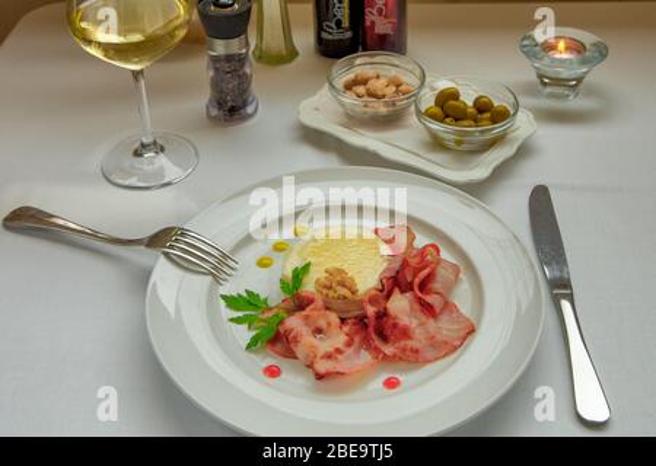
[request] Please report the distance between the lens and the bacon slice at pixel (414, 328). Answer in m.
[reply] Estimated at 0.936 m.
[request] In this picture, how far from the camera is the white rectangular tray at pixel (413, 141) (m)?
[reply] I'd say 1.136 m.
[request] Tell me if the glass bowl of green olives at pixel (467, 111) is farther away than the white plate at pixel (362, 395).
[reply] yep
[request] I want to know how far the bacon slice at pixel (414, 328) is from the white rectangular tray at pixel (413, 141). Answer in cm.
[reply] Approximately 25.1 cm.
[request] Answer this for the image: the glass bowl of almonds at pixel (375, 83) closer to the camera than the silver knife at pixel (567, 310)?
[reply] nope
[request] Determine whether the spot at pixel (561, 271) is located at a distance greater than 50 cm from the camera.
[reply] yep
